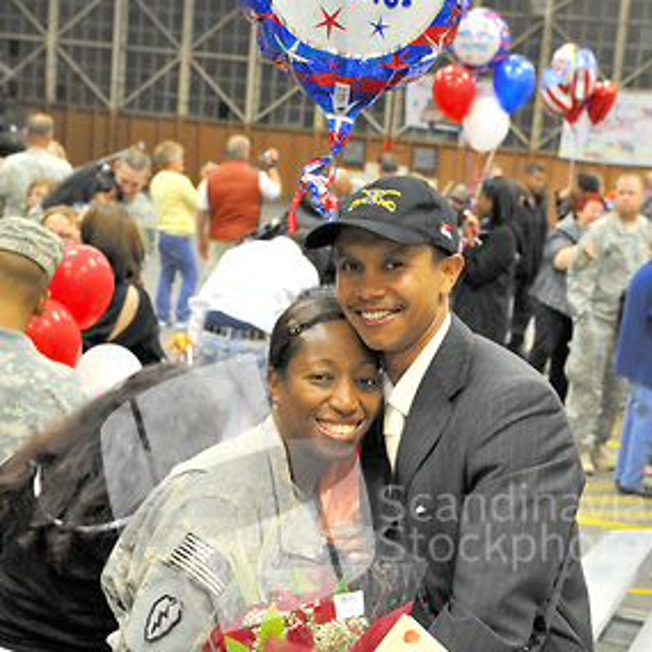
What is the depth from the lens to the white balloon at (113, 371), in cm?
358.4
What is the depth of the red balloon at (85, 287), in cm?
393.6
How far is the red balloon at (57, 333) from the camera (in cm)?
351.6
